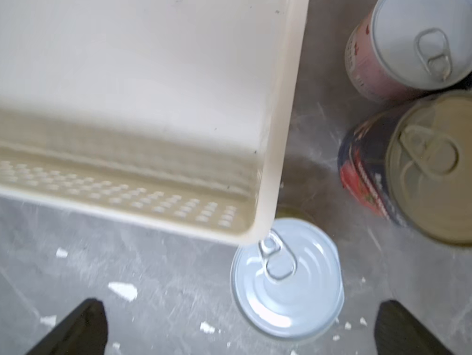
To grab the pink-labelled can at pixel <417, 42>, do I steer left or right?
right
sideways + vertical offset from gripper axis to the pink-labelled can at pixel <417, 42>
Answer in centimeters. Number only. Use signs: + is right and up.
11.8, 4.8
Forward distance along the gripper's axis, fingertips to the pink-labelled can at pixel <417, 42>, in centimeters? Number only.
14.6
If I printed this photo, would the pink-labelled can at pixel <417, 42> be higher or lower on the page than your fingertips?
higher
